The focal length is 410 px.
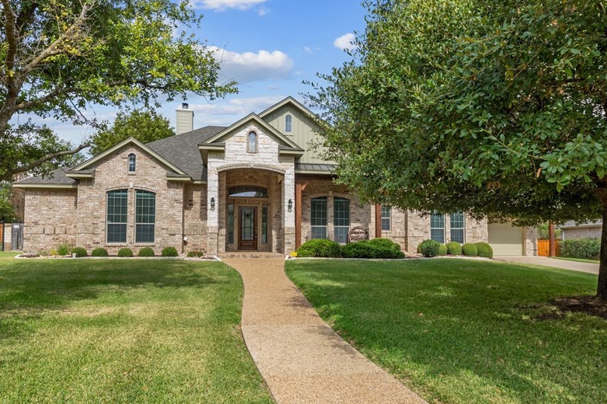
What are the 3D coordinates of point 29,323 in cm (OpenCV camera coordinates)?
(-449, 200, 644)

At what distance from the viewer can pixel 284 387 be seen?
4205 millimetres

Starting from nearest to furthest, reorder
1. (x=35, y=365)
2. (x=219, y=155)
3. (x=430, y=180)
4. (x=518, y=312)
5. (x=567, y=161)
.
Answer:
(x=567, y=161)
(x=35, y=365)
(x=430, y=180)
(x=518, y=312)
(x=219, y=155)

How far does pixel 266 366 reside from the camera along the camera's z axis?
15.9ft

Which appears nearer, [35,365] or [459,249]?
[35,365]

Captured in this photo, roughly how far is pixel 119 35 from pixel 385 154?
585cm

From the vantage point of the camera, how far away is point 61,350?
16.9 ft

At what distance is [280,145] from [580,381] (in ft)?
52.8

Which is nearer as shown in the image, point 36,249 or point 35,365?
point 35,365

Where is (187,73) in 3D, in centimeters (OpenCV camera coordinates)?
(-259, -285, 926)

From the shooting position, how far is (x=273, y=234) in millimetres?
20636

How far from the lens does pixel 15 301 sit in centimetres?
807

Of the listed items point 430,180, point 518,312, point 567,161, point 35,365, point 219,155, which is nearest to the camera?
point 567,161

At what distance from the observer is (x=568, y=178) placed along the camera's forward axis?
3.75m

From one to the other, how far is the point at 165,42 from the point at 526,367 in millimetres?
8565

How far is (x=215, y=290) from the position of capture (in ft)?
32.2

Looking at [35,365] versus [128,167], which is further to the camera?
[128,167]

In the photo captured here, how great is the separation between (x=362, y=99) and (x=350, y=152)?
249cm

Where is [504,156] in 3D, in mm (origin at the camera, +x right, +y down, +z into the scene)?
(2192, -485, 4564)

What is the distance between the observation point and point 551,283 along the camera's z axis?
38.8 feet

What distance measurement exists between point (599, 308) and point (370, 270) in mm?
6687

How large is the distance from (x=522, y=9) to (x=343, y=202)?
16.2 m

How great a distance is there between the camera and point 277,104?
2070 centimetres
